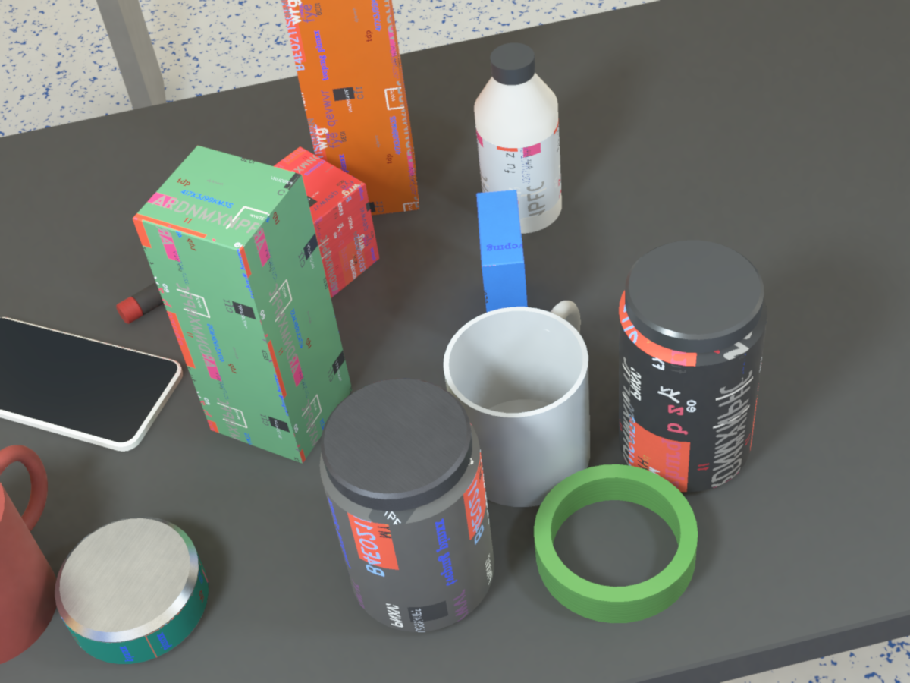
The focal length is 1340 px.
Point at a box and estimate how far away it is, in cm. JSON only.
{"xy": [501, 250], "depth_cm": 85.8}
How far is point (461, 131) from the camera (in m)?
1.075
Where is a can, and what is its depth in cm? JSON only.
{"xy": [132, 590], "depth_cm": 77.6}
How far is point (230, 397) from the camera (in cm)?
84.8
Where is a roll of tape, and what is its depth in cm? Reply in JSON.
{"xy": [622, 489], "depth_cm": 81.9}
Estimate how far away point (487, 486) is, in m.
0.826
